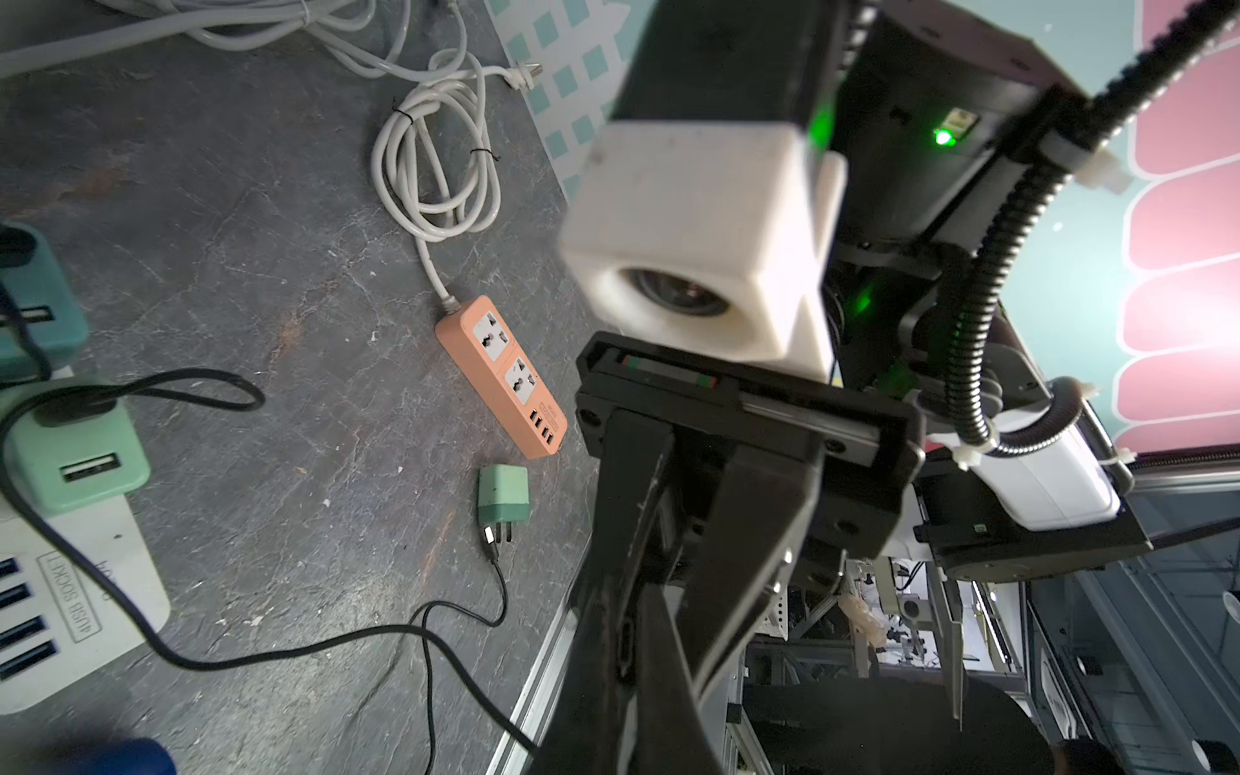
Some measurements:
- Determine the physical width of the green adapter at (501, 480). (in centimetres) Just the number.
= 4.3
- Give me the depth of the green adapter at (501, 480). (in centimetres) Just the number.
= 37.6
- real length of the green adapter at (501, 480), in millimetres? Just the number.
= 67
